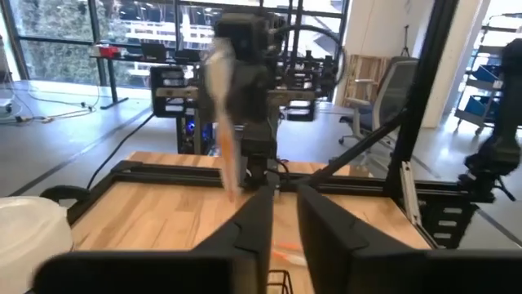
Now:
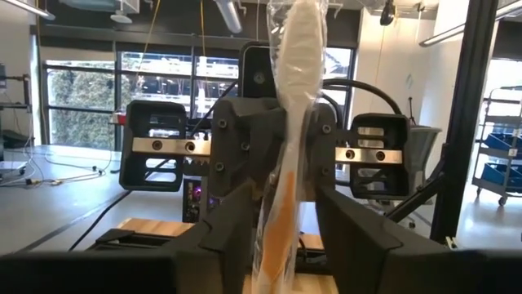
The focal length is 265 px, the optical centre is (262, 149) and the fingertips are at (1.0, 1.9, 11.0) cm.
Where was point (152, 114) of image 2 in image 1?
[162, 72]
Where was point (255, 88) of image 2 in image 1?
[239, 51]
